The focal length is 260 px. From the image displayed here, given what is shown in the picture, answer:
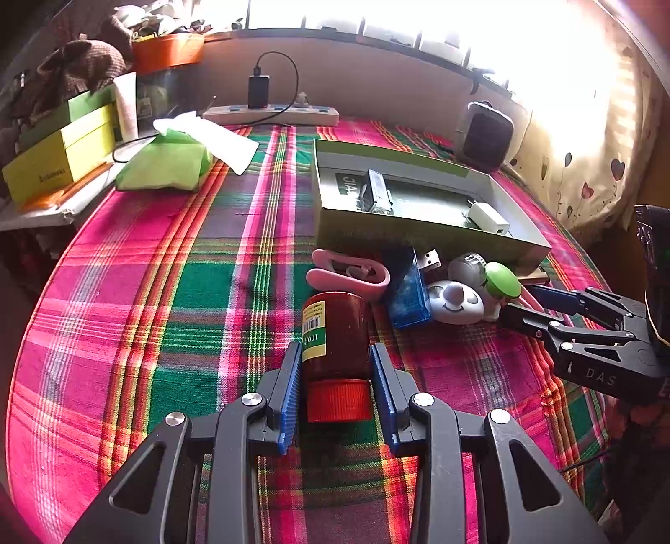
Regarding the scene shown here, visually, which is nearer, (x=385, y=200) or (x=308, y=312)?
(x=308, y=312)

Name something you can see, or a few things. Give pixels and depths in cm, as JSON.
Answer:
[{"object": "plaid cloth", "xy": [189, 293], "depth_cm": 14.3}]

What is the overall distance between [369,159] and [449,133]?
47.8 cm

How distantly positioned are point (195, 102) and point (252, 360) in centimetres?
69.7

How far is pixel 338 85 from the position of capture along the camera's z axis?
0.487 m

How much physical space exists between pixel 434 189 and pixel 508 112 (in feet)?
1.873

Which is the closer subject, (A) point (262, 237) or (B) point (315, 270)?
(B) point (315, 270)

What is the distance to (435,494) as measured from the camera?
0.041 metres

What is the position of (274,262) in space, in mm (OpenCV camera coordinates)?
(-41, -15, 170)

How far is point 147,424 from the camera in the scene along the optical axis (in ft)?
0.289

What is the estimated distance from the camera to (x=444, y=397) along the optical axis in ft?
0.406

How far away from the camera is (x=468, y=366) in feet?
0.455

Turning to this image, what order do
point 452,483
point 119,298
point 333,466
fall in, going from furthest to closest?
1. point 119,298
2. point 333,466
3. point 452,483

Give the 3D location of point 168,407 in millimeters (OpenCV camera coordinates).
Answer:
(-82, 61, 98)

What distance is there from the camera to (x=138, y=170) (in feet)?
0.571

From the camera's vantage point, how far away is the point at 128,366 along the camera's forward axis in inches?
4.08

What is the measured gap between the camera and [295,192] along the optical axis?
233 mm

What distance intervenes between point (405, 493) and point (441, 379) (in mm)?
68
